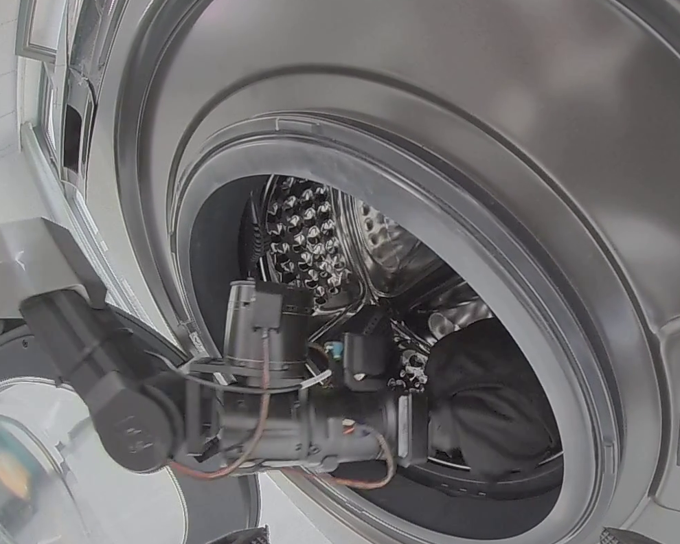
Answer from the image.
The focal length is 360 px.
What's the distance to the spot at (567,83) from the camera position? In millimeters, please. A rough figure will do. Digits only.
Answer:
69
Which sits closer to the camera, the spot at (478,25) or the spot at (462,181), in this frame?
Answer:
spot at (478,25)
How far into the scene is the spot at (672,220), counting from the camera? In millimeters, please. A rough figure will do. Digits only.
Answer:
62
